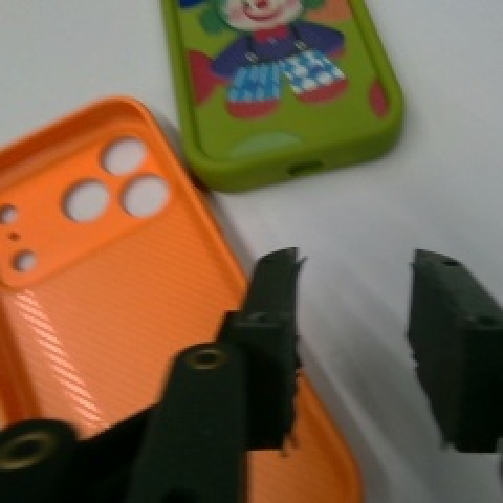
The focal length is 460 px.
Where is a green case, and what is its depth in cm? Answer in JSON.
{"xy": [290, 95], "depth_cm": 15.4}
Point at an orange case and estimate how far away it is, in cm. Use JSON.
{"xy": [86, 319], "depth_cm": 13.9}
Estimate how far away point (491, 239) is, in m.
0.139
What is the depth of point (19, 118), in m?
0.175
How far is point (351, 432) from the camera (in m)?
0.122
